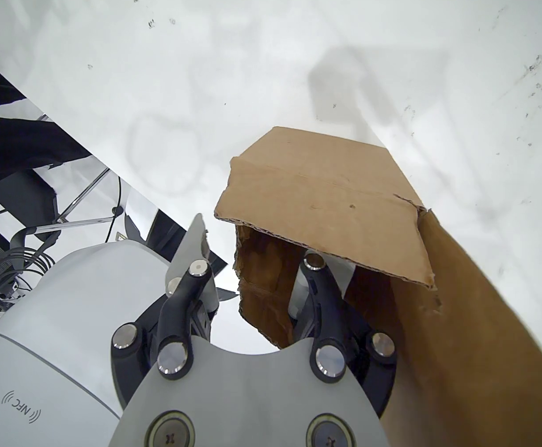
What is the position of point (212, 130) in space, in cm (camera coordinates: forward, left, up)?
(16.4, 4.8, 7.3)

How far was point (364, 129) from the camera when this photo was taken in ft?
0.446

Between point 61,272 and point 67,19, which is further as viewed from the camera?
point 61,272

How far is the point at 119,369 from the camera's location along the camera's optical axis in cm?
6.0

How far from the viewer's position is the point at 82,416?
0.200m

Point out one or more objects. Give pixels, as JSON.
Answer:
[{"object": "brown cardboard carton", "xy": [325, 184]}]

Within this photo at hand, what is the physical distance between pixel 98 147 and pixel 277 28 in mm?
208

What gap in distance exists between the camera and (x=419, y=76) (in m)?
0.112

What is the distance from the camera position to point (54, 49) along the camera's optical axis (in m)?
0.153

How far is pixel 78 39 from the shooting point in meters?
0.144

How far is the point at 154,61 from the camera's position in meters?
0.143

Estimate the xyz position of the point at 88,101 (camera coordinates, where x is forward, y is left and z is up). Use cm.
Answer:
(17.6, 17.0, 11.2)

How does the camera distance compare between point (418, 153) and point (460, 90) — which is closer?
point (460, 90)

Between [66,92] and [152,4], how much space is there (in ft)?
0.425

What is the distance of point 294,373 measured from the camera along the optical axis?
0.059 m

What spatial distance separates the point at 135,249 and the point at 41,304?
0.125 metres

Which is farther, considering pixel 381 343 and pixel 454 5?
pixel 454 5

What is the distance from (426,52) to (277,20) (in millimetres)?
86
